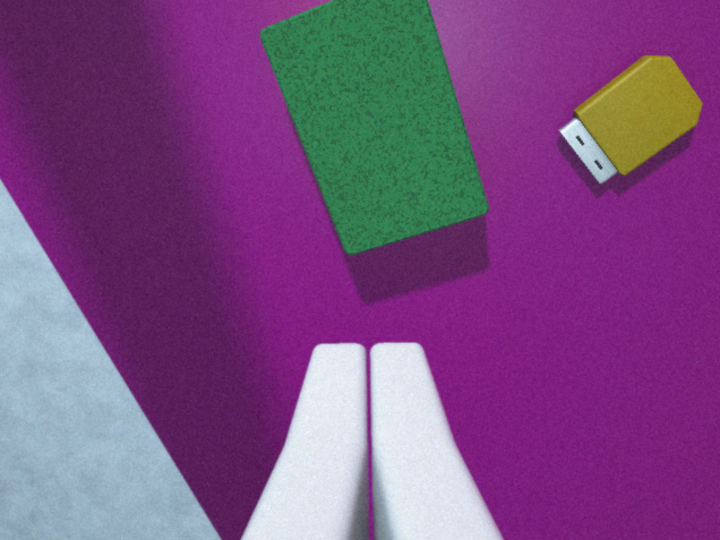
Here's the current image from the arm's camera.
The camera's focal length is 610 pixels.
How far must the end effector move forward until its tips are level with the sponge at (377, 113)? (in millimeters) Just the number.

161

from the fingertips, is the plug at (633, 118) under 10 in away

Yes.

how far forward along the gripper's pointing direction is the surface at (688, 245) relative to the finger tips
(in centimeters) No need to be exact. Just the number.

17

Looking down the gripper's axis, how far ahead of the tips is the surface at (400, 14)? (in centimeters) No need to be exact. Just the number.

16

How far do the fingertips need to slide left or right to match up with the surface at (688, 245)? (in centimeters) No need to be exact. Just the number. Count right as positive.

14

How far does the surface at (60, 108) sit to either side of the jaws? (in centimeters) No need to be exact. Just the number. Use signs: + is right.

-14

